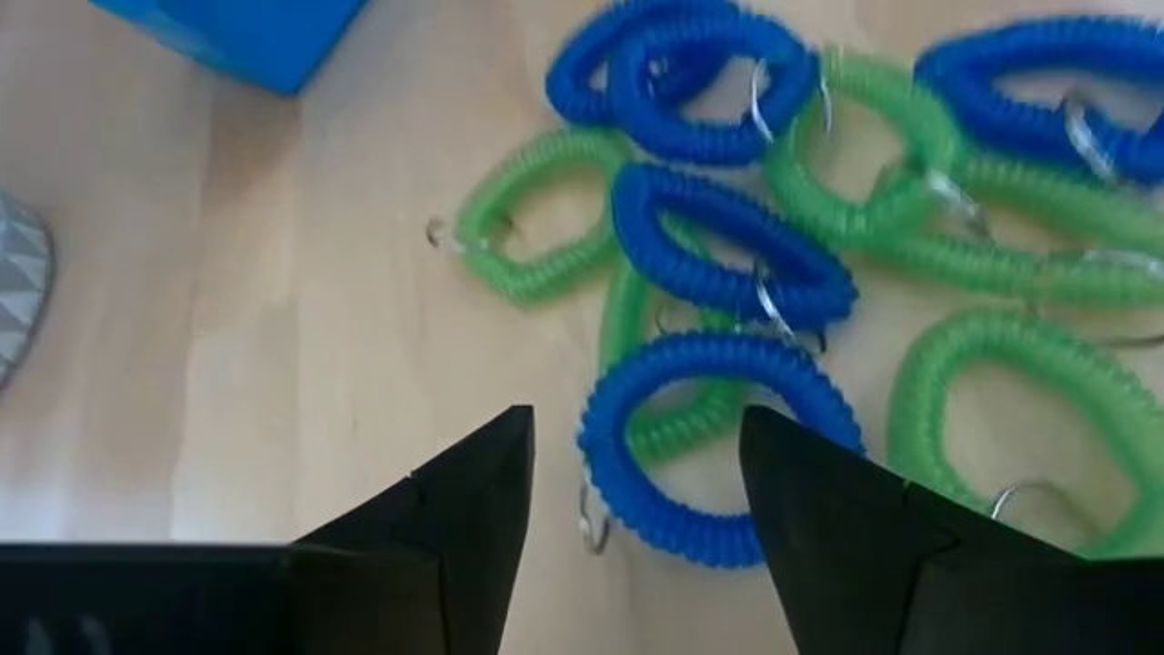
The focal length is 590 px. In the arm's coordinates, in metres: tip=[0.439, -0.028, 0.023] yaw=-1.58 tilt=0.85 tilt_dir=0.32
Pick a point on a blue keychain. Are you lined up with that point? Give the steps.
Blue keychain: at (719, 448)
Where the gripper would land if lowered vertically: (671, 464)
Gap right in the image ≈ 0.011 m
Gap up in the image ≈ 0.004 m
Image right, in the arm's axes = (cos(yaw), sin(yaw)) = (cos(-1.58), sin(-1.58)) = (-0.009, -1.000)
Image up, in the arm's axes = (-sin(yaw), cos(yaw)) = (1.000, -0.009)
Move = gap right * image right + gap up * image up = 0.011 * (-0.009, -1.000) + 0.004 * (1.000, -0.009) = (0.004, -0.011) m
Target = tip + move = (0.439, -0.028) + (0.004, -0.011) = (0.443, -0.039) m
Length of the move = sqrt(0.004^2 + (-0.011)^2) = 0.012 m
Lined up (within 0.02 m)? 0.012 < 0.02, so yes
